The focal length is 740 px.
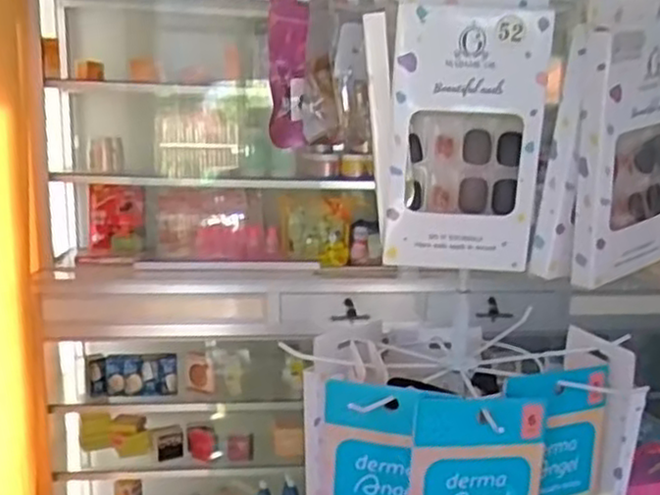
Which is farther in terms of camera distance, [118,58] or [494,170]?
[118,58]

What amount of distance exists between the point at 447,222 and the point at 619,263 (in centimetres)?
8.9

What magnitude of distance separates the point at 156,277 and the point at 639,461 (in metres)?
1.445

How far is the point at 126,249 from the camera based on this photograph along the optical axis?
2004 mm

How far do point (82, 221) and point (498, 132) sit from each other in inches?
77.01

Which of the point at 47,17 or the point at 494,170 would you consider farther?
the point at 47,17

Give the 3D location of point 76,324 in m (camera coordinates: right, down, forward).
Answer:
(-0.627, 0.194, 1.840)

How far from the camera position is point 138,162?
203.4 centimetres

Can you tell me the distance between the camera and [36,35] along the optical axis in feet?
5.814

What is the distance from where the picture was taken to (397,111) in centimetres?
34.2

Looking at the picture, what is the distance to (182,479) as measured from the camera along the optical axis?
192.0cm

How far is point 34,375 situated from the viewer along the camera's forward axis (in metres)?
1.613

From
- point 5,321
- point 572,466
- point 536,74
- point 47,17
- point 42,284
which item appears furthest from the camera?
point 47,17

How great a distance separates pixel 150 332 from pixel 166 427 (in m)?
0.256

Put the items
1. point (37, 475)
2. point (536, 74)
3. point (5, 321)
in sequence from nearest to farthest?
point (536, 74)
point (5, 321)
point (37, 475)

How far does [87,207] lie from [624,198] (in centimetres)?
195.8

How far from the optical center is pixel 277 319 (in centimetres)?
180.4

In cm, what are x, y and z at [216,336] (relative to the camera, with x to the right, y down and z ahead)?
(-28.5, 22.6, 185.4)

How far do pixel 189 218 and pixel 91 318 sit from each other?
458 millimetres

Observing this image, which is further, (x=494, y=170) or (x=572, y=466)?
(x=572, y=466)

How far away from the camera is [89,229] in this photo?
2123 mm

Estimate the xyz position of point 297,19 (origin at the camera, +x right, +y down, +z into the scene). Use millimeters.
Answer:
(-18, -131, 435)

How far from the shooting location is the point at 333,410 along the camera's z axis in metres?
0.421
